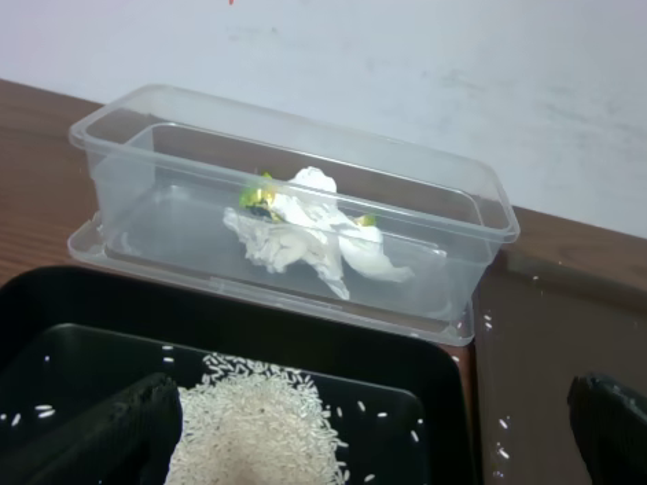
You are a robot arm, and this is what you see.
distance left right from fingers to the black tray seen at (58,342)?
193 millimetres to the left
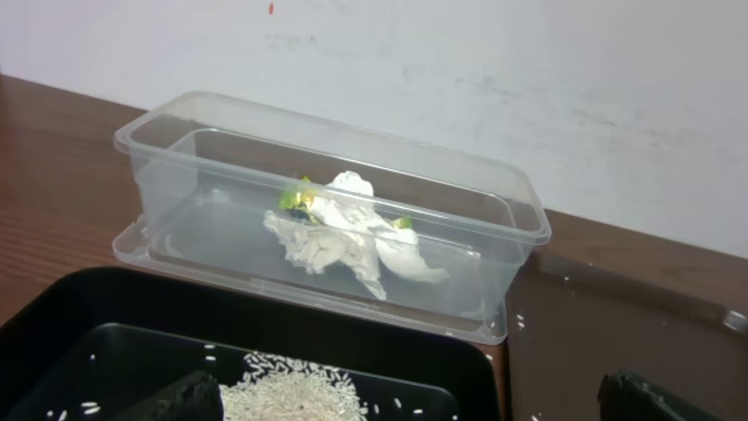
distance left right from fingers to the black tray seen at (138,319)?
179 millimetres to the left
